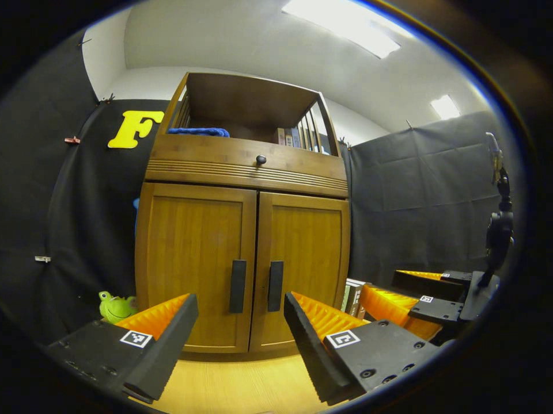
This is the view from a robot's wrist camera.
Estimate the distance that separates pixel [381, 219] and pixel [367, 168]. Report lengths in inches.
Approximately 18 inches
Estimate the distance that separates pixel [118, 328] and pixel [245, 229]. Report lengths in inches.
Approximately 15 inches
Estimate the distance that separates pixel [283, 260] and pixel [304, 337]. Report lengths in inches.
Approximately 14 inches
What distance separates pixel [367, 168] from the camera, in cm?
Approximately 133 centimeters
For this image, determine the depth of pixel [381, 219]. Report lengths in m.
Approximately 1.19 meters
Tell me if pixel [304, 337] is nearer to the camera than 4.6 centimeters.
No
